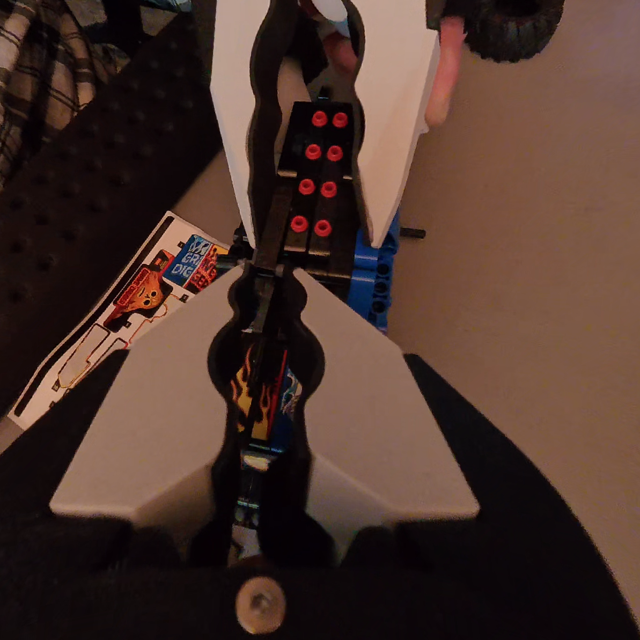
In the comparison between pixel 593,493 and pixel 453,293, the closer to the camera is pixel 593,493.
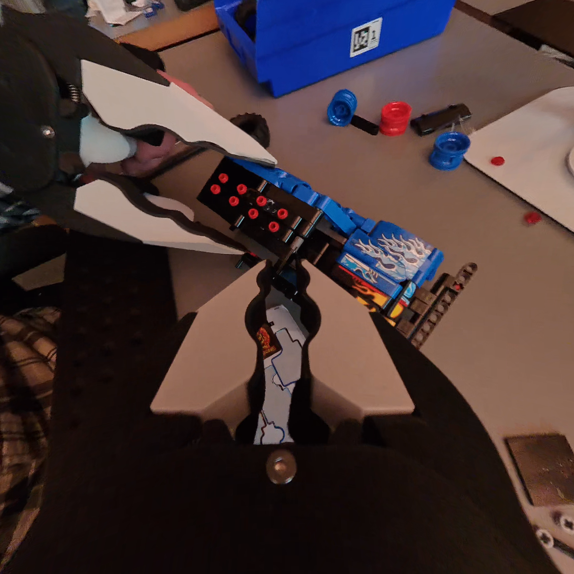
In the comparison between pixel 100,126 and pixel 442,511, the closer to the camera is pixel 442,511.
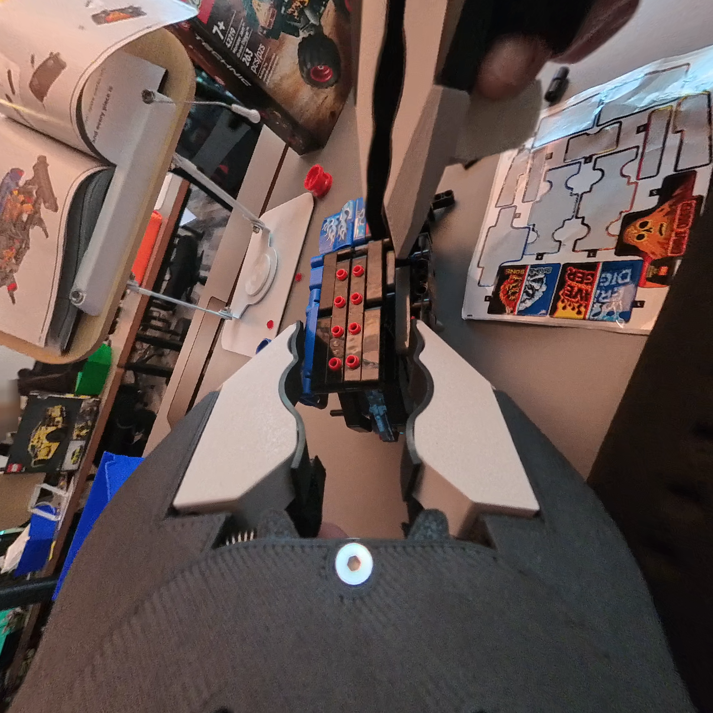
In the comparison between pixel 457,689 and pixel 446,151, the closer to the camera is pixel 457,689.
